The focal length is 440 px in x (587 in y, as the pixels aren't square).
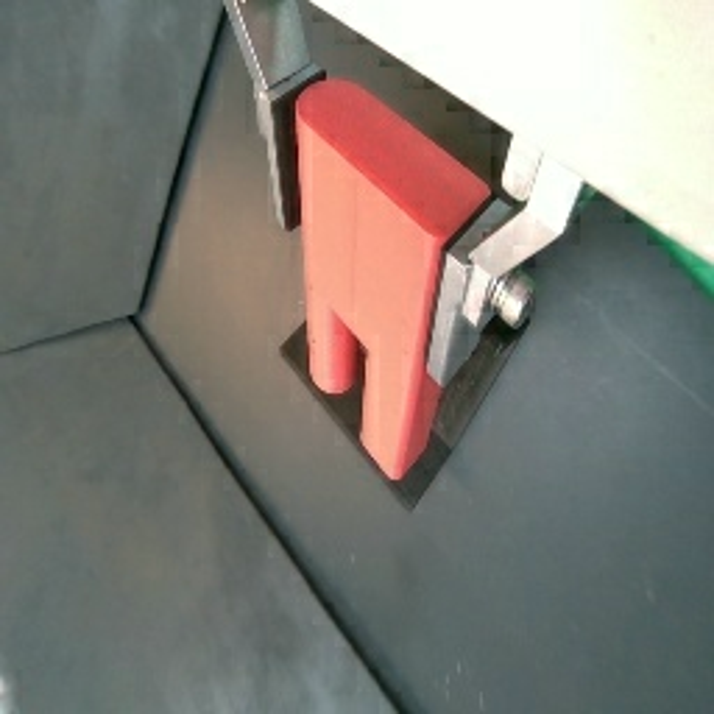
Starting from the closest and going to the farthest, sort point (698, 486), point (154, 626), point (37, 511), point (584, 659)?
point (698, 486), point (584, 659), point (154, 626), point (37, 511)

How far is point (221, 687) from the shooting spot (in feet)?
1.066

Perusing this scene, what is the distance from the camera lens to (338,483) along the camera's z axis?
0.334 meters

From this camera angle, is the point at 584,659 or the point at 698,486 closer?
the point at 698,486

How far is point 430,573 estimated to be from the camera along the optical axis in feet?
0.993

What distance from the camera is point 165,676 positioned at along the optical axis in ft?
1.077

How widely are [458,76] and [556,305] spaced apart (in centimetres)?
20.1

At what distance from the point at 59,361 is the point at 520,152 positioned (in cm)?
46.3

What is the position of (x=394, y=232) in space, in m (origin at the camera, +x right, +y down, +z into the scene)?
(0.011, -0.023, 0.109)

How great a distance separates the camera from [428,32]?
7.0cm

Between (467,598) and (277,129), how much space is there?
25.7 centimetres

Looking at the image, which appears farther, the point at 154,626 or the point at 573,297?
the point at 154,626

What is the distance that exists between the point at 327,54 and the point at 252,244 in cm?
12.0

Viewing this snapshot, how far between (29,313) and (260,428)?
0.822 ft

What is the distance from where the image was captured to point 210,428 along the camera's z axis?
0.401 m

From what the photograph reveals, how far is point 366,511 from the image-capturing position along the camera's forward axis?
324 mm

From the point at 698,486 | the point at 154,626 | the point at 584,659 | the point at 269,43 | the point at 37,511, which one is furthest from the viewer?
the point at 37,511

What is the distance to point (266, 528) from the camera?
1.196 feet

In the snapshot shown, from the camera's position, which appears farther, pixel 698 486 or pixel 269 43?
pixel 698 486

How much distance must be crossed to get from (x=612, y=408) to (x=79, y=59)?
16.25 inches

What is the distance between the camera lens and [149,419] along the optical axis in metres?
0.400

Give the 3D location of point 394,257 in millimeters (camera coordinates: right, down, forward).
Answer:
(12, -19, 113)

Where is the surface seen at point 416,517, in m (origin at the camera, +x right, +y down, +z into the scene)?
(0.047, 0.084, 0.304)
